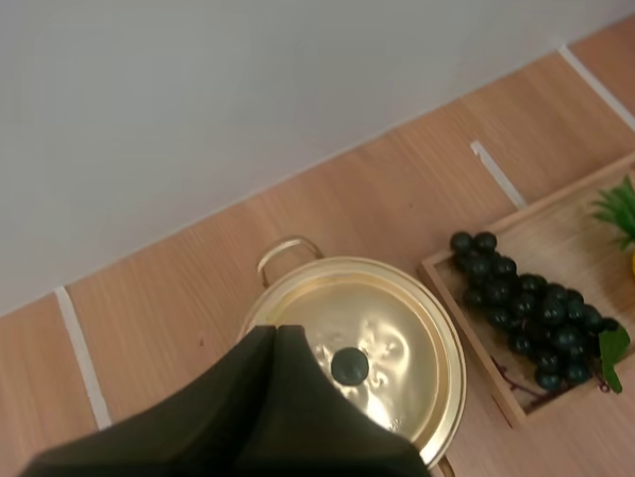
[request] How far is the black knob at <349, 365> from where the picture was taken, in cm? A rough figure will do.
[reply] ~30cm
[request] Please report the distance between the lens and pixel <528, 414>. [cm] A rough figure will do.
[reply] ~33cm
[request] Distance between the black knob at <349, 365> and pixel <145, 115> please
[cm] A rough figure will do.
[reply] ~22cm
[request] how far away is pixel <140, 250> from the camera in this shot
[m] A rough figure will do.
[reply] ~0.42m
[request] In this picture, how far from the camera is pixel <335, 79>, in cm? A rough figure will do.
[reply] ~34cm
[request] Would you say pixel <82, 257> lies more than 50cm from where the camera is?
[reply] no
